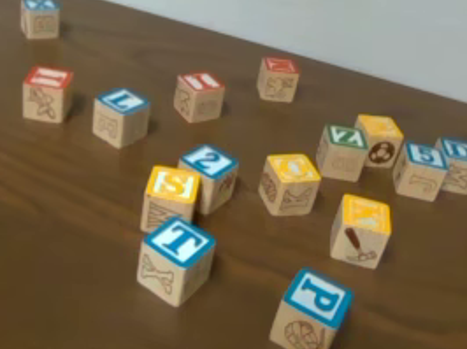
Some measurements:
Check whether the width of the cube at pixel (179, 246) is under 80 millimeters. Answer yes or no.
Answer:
yes
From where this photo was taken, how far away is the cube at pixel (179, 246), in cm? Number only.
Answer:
30.2
